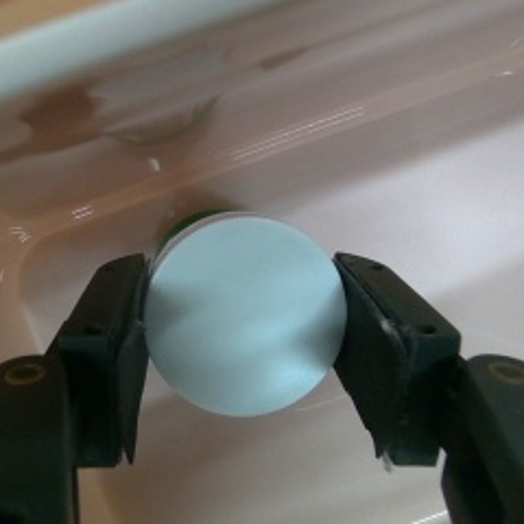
width of the pale round disc @ x=243, y=298 in scene: 0.038m
